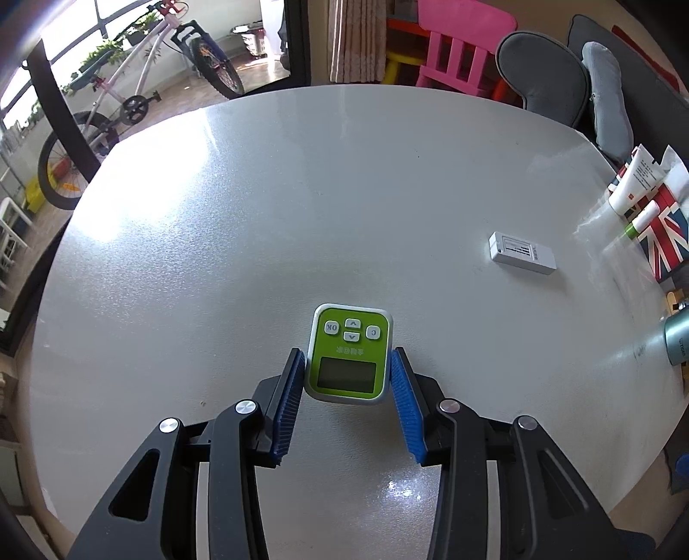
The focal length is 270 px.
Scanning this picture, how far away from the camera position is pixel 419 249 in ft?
0.54

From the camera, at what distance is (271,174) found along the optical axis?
0.642ft

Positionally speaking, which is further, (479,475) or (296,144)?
(296,144)

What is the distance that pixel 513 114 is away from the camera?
0.904 ft

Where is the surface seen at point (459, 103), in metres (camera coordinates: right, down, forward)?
(0.151, -0.256, 0.268)

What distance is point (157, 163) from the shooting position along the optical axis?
21.6cm

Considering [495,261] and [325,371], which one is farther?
[495,261]

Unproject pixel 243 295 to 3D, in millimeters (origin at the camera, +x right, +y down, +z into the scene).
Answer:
(-63, 2, 151)

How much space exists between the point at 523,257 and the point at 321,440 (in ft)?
0.56

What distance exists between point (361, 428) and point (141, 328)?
0.16 metres

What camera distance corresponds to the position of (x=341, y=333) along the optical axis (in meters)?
0.12

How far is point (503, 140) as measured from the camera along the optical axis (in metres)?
0.23

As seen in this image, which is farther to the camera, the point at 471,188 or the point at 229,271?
the point at 471,188

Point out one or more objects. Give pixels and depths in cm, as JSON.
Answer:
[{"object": "white round table", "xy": [301, 206], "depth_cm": 18.0}]

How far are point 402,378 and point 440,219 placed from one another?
126mm

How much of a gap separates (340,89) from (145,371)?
366 mm

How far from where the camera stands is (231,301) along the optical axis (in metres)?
0.15

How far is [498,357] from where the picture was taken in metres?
0.14
